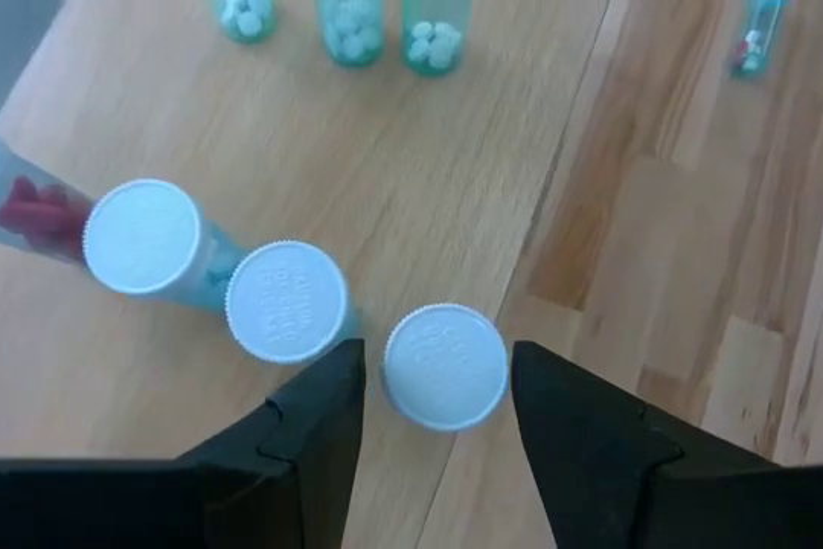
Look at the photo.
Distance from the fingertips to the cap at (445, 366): 0.4 inches.
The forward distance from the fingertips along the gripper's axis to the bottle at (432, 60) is 3.7 inches.
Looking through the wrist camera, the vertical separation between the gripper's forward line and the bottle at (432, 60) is 2.7 inches up.
